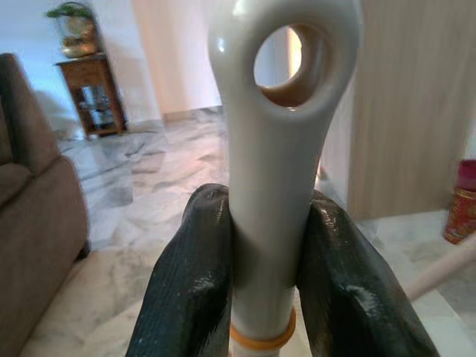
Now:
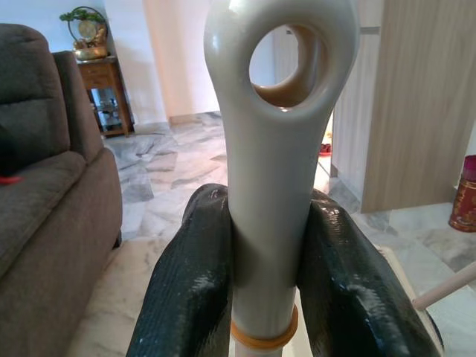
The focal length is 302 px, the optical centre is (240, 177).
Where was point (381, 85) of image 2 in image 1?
[360, 80]
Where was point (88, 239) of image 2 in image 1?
[30, 258]
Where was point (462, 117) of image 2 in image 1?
[458, 114]
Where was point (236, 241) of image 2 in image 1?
on the gripper
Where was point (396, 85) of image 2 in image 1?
[378, 80]
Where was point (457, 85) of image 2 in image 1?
[451, 78]
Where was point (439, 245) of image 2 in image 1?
[428, 262]
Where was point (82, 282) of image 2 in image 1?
[20, 306]
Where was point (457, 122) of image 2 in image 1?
[452, 120]
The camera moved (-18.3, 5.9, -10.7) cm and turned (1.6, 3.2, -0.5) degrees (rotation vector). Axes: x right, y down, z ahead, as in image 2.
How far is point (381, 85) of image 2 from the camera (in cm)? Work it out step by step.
Match in image 1: (360, 80)
Lens distortion: small
With the camera's turn undone = (360, 80) rotated by (-1.6, -3.2, 0.5) degrees = (341, 92)
Disparity in x = 341 - 381 = -40 px
Pixels from centre = 341 - 240 = 101 px
Depth = (focal length × move right - pixels from centre × move ahead) / disparity = (302 × (-18.3) - 101 × (-10.7)) / (-40) = (-5526.6 - (-1080.7)) / (-40) = -4445.9 / (-40) = 111.1 cm
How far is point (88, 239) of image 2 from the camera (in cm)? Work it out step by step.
Match in image 1: (30, 258)
Lens distortion: small
With the camera's turn undone = (30, 258) rotated by (-1.6, -3.2, 0.5) degrees = (1, 269)
Disparity in x = 1 - 88 = -87 px
Pixels from centre = 1 - 240 = -239 px
Depth = (focal length × move right - pixels from centre × move ahead) / disparity = (302 × (-18.3) - (-239) × (-10.7)) / (-87) = (-5526.6 - 2557.3) / (-87) = -8083.9 / (-87) = 92.9 cm
